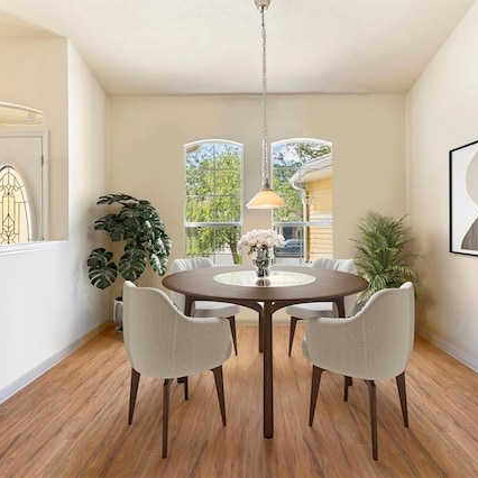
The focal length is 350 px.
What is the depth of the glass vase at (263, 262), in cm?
263.1
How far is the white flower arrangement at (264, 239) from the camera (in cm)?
259.2
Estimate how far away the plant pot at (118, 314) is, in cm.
382.2
